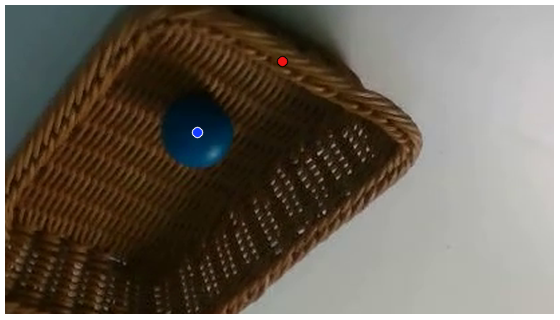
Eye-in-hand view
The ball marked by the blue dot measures 4.5 centimeters across.
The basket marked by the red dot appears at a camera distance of 42.3 centimeters.
